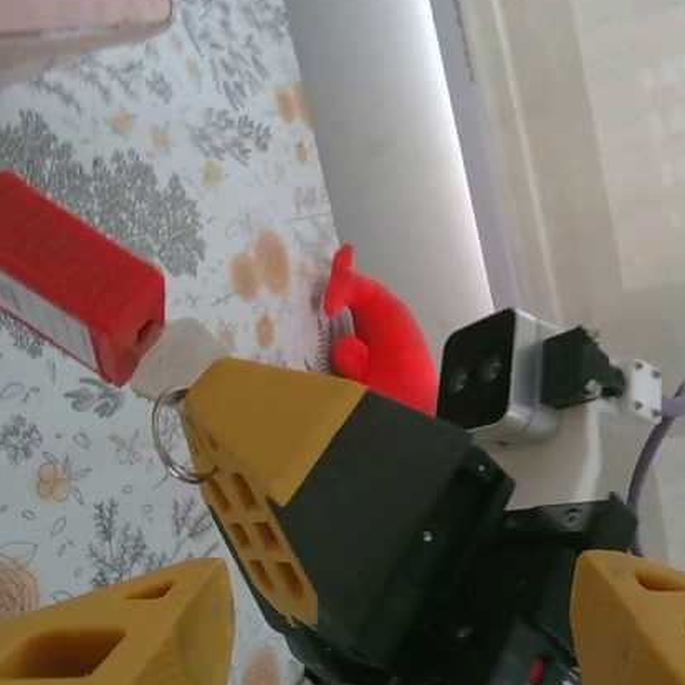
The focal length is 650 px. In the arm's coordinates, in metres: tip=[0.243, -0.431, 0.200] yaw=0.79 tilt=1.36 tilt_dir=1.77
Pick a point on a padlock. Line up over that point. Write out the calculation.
Padlock: at (52, 275)
Spot straight below the gripper: left of the image
Offset right in the image: about -0.008 m, after correcting for the viewing angle (in raw pixels, the point is right of the landing spot)
Offset up in the image: about 0.072 m
Image right, in the arm's axes = (cos(yaw), sin(yaw)) = (cos(0.79), sin(0.79)) = (0.704, 0.710)
Image up, in the arm's axes = (-sin(yaw), cos(yaw)) = (-0.710, 0.704)
Move = offset right * image right + offset up * image up = -0.008 * (0.704, 0.710) + 0.072 * (-0.710, 0.704) = (-0.057, 0.045) m
Target = tip + move = (0.243, -0.431) + (-0.057, 0.045) = (0.186, -0.386) m
Length of the move = sqrt((-0.057)^2 + 0.045^2) = 0.073 m
Lined up before moving (within 0.02 m)? 0.073 >= 0.02, so no
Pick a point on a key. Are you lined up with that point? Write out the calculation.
Key: at (174, 356)
Spot straight below the gripper: left of the image
Offset right in the image: about 0.019 m
Offset up in the image: about 0.061 m
Image right, in the arm's axes = (cos(yaw), sin(yaw)) = (cos(0.79), sin(0.79)) = (0.704, 0.710)
Image up, in the arm's axes = (-sin(yaw), cos(yaw)) = (-0.710, 0.704)
Move = offset right * image right + offset up * image up = 0.019 * (0.704, 0.710) + 0.061 * (-0.710, 0.704) = (-0.030, 0.056) m
Target = tip + move = (0.243, -0.431) + (-0.030, 0.056) = (0.213, -0.375) m
Length of the move = sqrt((-0.030)^2 + 0.056^2) = 0.064 m
Lined up (within 0.02 m)? 0.064 >= 0.02, so no
